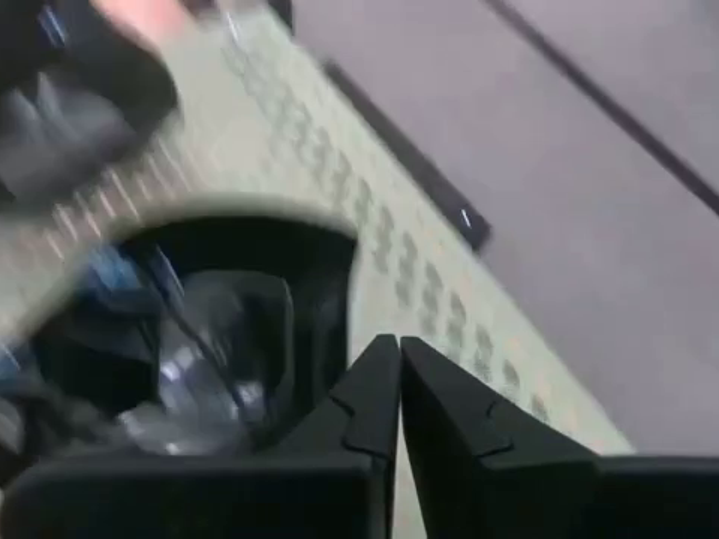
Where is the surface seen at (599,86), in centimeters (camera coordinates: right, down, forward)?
(80.1, -61.1, 161.8)

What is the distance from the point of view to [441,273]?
188 millimetres

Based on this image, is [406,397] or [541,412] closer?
[406,397]

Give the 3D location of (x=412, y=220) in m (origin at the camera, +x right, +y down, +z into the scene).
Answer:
(0.022, -0.020, 0.197)

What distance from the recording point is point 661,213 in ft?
4.169

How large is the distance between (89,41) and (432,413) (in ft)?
0.596

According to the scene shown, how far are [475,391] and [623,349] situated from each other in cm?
116.0

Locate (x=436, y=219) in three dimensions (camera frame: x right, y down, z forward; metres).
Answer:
(0.032, -0.020, 0.199)

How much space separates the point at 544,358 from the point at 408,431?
103 mm

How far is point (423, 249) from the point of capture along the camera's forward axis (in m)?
0.192

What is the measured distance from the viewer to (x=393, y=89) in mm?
1284

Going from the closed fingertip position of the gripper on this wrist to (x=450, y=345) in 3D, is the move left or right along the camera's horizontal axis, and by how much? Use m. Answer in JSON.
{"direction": "right", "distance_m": 0.024}

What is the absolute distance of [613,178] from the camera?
129.0 centimetres

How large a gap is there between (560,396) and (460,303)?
48 millimetres

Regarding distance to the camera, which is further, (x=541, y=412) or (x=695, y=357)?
(x=695, y=357)

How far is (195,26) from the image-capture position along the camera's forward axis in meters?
0.228

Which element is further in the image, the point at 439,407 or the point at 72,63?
the point at 72,63

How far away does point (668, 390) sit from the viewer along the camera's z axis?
104.3cm

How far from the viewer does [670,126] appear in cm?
164.3

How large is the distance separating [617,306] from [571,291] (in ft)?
0.371

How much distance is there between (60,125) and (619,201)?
134.8cm

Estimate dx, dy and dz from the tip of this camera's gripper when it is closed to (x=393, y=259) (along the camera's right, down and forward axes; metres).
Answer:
(0.004, -0.023, 0.079)

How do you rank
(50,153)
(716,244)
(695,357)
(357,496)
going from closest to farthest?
(357,496), (50,153), (695,357), (716,244)

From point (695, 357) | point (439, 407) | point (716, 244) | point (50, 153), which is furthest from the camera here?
point (716, 244)

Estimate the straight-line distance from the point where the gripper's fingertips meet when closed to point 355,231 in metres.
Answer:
0.090

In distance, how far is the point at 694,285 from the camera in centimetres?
118.6

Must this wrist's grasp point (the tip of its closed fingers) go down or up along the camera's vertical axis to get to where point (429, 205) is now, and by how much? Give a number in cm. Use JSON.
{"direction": "up", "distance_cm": 4.6}
